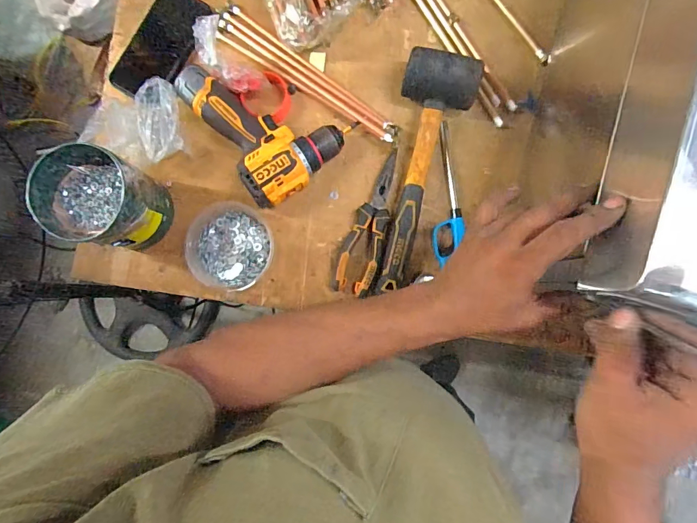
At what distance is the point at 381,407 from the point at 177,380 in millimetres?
149

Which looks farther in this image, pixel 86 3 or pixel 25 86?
pixel 25 86

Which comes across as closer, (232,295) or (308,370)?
(308,370)

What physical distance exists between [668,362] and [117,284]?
0.59 metres

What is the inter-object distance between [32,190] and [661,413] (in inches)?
23.54

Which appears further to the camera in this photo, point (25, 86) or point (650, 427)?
point (25, 86)

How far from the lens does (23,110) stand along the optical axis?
4.443ft

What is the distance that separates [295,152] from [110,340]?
3.667ft

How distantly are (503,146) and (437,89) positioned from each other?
12.0 centimetres

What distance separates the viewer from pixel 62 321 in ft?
4.30

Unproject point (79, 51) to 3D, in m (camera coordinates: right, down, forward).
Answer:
(-0.912, -0.708, 1.306)

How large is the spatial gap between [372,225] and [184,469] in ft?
1.26

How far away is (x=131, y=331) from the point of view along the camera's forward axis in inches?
50.32

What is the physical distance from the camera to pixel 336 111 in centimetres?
55.7

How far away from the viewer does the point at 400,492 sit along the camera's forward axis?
23.0cm

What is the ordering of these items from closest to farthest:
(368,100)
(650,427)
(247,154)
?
1. (650,427)
2. (247,154)
3. (368,100)

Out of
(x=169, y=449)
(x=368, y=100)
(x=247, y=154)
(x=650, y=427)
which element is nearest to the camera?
(x=169, y=449)

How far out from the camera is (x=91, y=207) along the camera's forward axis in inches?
18.26

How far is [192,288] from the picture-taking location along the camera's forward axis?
548mm

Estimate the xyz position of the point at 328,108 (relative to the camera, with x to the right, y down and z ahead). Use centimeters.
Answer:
(-2.9, -21.4, 55.9)

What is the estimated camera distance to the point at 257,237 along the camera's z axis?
1.764 feet

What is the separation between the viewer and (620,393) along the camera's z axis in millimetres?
272

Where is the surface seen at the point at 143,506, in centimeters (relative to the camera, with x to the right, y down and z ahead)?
(-9.0, 10.7, 16.7)
